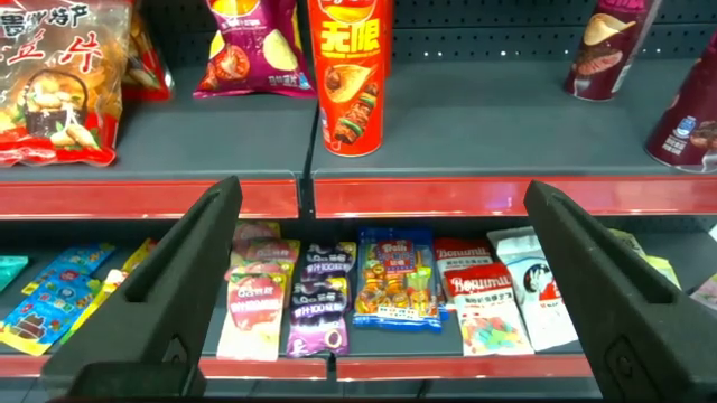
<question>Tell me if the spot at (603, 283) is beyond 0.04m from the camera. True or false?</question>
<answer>true</answer>
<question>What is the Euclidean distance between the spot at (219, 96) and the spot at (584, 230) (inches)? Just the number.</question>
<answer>19.9</answer>
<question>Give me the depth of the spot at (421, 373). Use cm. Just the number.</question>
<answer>66.1</answer>
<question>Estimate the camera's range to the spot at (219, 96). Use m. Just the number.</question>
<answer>0.510</answer>
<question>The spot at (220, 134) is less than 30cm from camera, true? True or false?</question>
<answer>false</answer>
